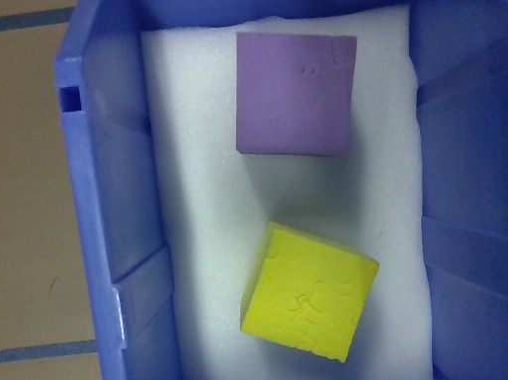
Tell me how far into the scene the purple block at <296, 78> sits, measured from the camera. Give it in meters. The camera is separated from the purple block at <296, 78> by 0.228 m.
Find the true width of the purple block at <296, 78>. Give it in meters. For the purple block at <296, 78>, the width is 0.056 m.
